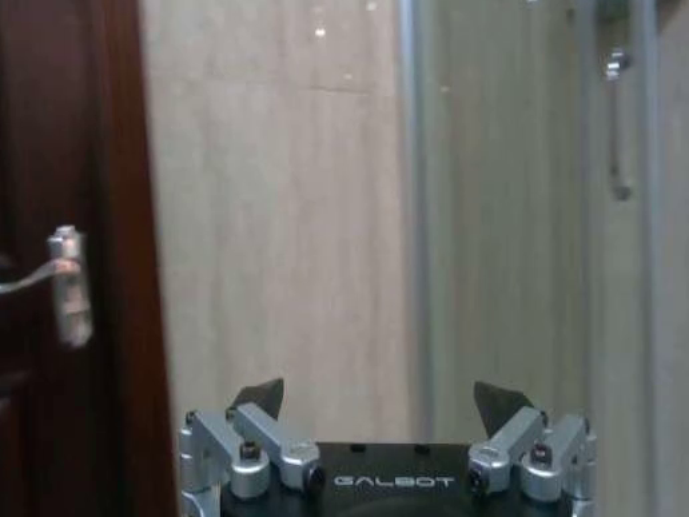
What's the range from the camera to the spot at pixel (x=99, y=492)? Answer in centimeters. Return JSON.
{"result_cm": 74.6}
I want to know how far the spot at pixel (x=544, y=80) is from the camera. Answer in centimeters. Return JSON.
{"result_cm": 68.5}
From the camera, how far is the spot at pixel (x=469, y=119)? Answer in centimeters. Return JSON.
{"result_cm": 82.7}
